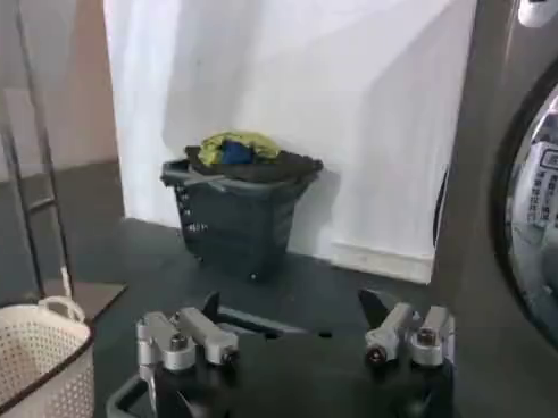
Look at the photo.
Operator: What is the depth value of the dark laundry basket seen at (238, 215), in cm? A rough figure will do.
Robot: Approx. 117 centimeters.
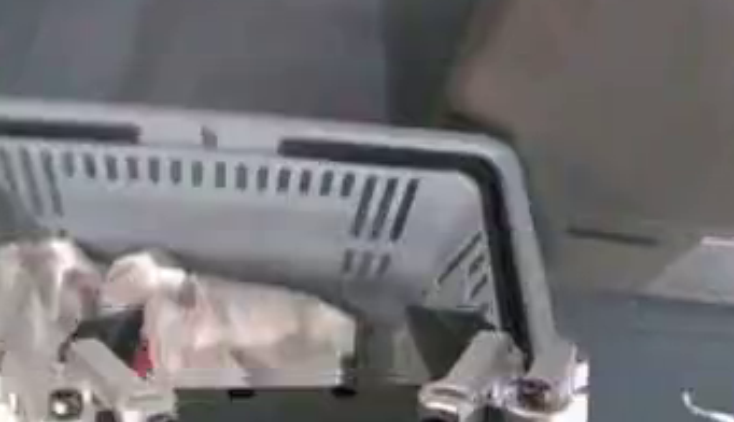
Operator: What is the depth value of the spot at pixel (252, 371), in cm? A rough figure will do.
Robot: Approx. 55 centimeters.
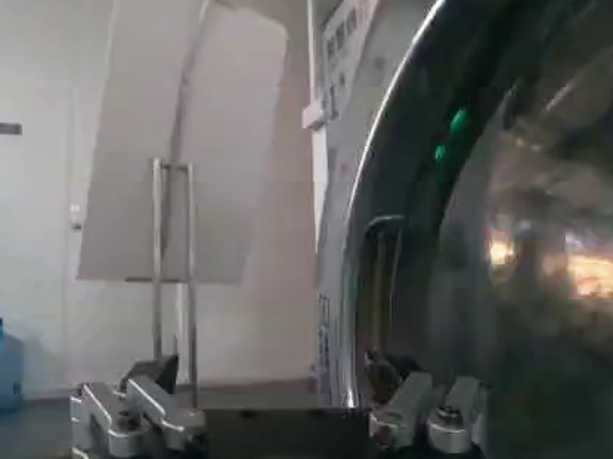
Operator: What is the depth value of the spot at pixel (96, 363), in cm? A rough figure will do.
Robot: Approx. 299 centimeters.
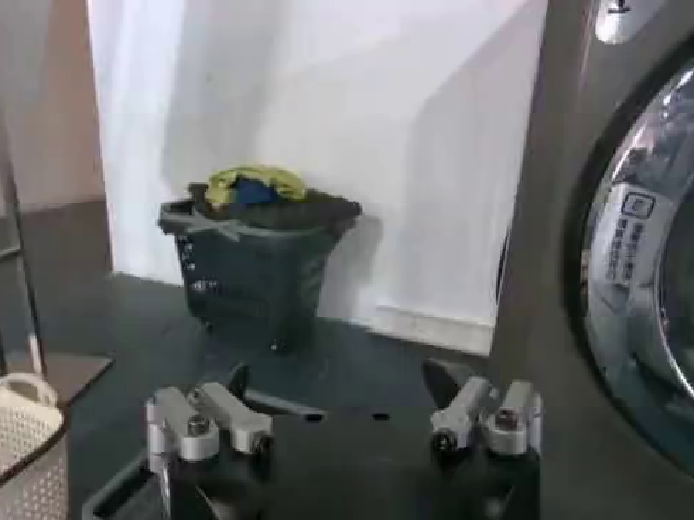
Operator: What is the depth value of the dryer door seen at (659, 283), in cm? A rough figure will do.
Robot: Approx. 46 centimeters.
